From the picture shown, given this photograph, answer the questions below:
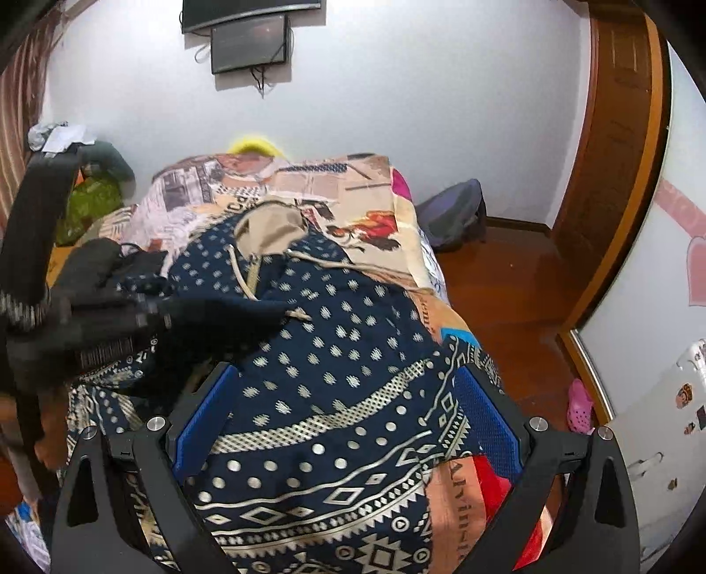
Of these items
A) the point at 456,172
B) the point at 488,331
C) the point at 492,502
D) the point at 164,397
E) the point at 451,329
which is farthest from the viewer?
the point at 456,172

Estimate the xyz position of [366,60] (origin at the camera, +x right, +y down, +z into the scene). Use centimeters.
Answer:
(10.7, -115.9, 98.5)

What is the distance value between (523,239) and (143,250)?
2055 millimetres

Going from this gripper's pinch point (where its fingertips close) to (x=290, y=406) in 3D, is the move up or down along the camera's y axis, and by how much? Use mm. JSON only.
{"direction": "down", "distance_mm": 53}

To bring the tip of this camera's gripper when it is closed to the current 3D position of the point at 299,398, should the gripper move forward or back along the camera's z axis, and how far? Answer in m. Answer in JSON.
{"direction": "forward", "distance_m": 0.078}

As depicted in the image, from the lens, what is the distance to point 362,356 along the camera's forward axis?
0.25 meters

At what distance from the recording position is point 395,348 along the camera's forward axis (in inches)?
10.39

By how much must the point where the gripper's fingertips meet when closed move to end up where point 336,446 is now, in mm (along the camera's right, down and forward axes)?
(-7, 75, 48)

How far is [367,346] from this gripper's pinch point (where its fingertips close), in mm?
136

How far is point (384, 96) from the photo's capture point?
1.13 m

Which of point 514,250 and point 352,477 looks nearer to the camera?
point 352,477

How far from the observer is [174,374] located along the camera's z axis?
0.660 feet

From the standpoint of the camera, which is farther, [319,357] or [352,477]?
[319,357]

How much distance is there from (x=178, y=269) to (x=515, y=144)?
183.0 cm

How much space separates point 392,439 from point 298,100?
4.836 ft

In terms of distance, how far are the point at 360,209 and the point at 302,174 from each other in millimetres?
193

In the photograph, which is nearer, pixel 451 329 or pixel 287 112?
pixel 451 329

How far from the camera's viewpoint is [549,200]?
1515 mm

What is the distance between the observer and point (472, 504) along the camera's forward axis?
0.14 meters

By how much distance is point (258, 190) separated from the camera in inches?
25.82

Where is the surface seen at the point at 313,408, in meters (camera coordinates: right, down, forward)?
(-0.024, 0.091, 0.200)

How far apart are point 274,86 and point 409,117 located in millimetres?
730

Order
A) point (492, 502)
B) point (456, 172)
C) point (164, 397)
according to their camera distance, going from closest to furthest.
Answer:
point (492, 502) → point (164, 397) → point (456, 172)

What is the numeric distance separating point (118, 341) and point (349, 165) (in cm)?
73.1

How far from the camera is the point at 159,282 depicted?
351 mm

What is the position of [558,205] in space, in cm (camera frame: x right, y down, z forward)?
(157.4, -64.0, 146.6)

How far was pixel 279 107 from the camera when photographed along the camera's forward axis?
1.15 meters
